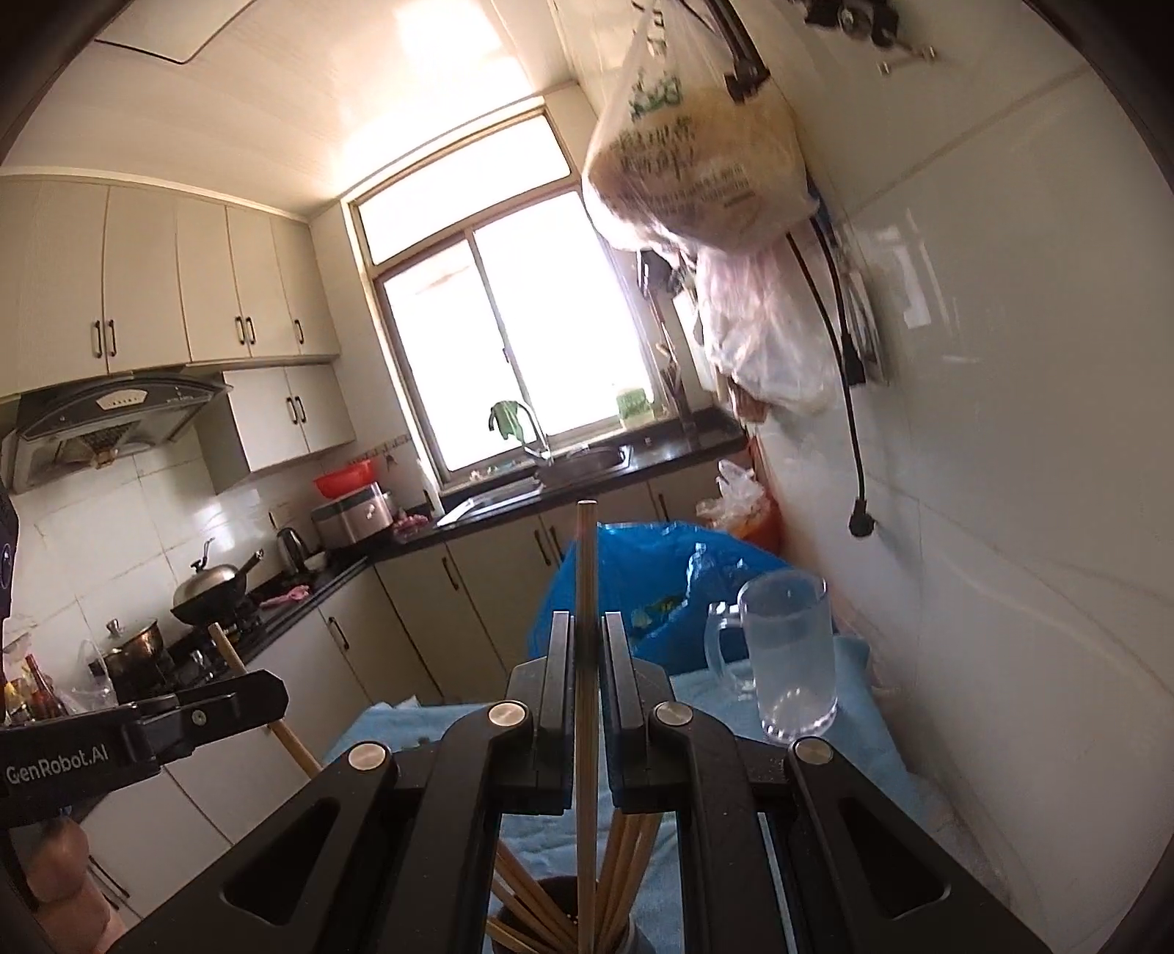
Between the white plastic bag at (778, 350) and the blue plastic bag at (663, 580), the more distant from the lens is the blue plastic bag.
